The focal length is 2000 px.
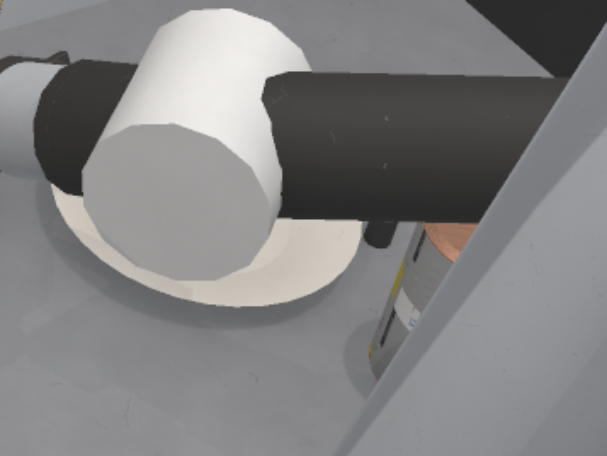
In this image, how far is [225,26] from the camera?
0.792m

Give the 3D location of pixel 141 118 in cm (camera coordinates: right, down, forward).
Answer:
(-6.0, -4.1, 74.6)

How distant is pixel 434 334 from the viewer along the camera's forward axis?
54.1cm

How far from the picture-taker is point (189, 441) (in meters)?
1.000

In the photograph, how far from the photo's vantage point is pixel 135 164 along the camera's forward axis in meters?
0.755

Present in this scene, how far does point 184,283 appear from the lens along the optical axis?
3.498 feet

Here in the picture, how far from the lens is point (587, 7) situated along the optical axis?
1.336 m

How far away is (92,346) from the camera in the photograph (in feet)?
3.388

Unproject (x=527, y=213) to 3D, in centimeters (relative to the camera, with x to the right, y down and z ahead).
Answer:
(5.6, -0.4, 50.0)

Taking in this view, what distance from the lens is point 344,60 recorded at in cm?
127.3

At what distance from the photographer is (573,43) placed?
135.4cm
